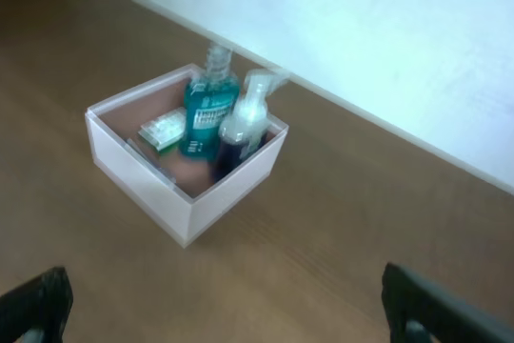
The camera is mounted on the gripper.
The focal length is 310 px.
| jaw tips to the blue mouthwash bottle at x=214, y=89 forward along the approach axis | 0.33 m |
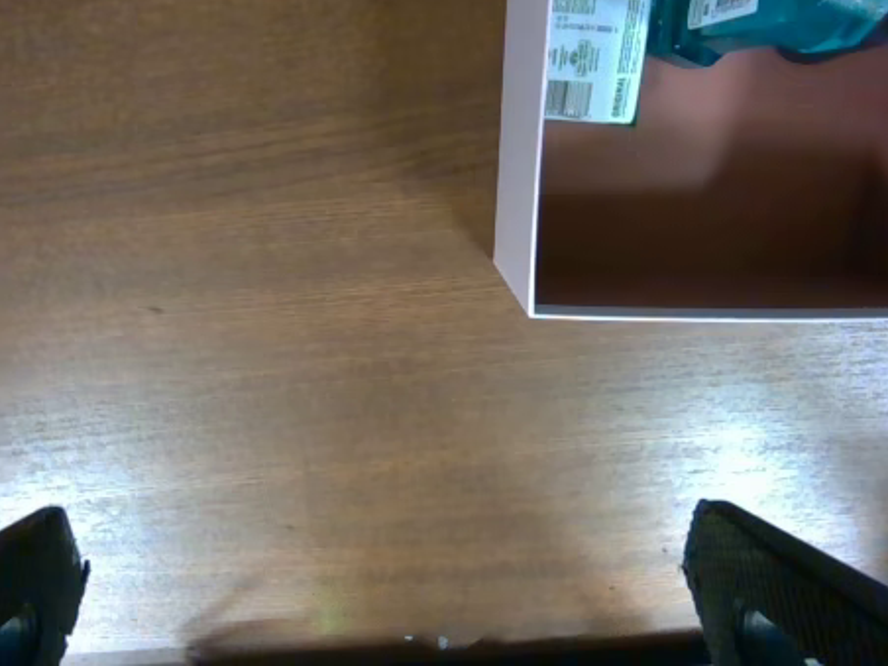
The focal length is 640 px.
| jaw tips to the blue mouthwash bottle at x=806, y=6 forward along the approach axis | 0.14 m |
